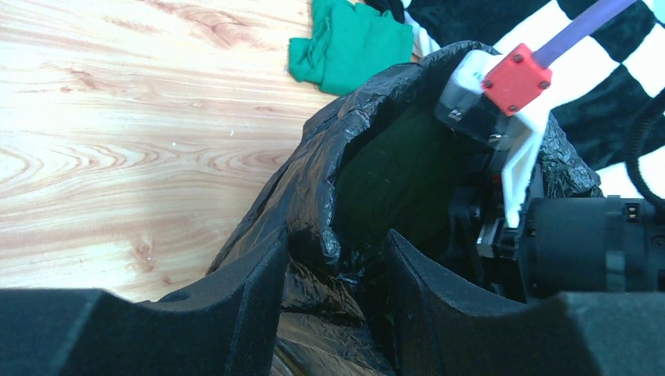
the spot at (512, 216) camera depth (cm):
15.7
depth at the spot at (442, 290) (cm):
8.0
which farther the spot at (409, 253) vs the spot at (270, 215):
spot at (270, 215)
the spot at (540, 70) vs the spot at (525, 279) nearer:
spot at (540, 70)
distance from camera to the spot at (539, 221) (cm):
16.9
